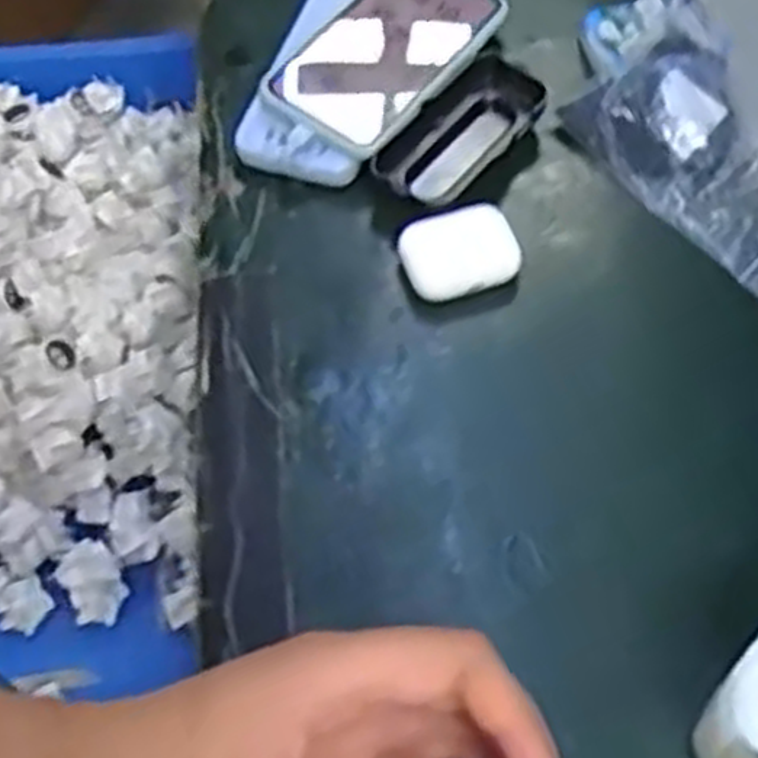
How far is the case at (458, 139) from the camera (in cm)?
61.3
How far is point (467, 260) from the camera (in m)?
0.553
